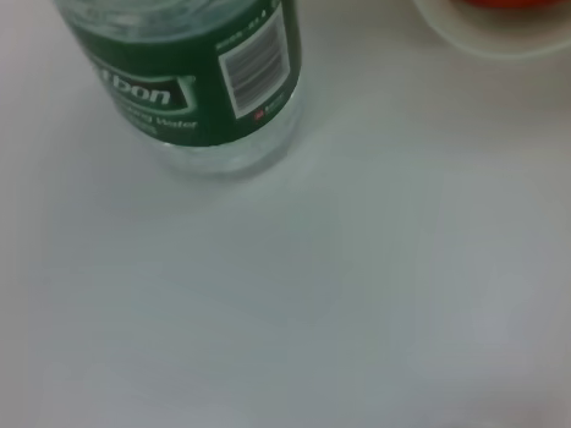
The surface at (390, 42) is less than 10 centimetres from camera, true? (yes/no)
Answer:
No.
Who's farther from the camera here, the surface at (394, 51) or the surface at (250, 418)?
Answer:
surface at (394, 51)
From the surface at (495, 396), how far is the surface at (390, 42)? (Unit: cm) Number only.
Answer:
12.2
Is it the surface at (533, 404) or the surface at (66, 73) that's farther from the camera?
Answer:
surface at (66, 73)
What's the camera depth reading for the surface at (495, 396)? (Unit: cm) Number only.
Answer:
21.1
Let me know the depth of the surface at (133, 361). (Unit: cm) Number only.
Answer:
22.2
